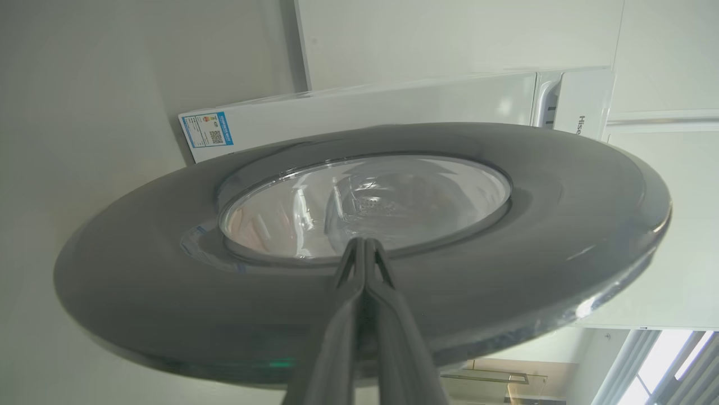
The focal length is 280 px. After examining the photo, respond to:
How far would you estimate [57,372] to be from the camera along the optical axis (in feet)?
1.13

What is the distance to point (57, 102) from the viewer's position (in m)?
0.37
